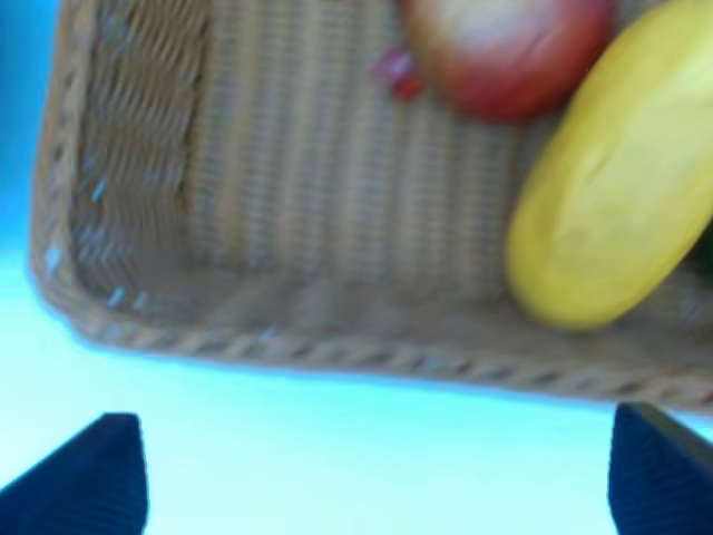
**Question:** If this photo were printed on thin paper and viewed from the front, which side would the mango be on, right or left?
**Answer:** right

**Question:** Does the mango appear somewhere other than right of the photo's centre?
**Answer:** no

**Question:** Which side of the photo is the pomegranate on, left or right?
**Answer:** right

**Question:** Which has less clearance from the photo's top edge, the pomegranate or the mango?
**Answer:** the pomegranate

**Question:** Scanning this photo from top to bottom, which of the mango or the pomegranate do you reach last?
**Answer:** the mango

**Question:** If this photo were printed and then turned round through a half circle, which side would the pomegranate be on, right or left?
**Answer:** left

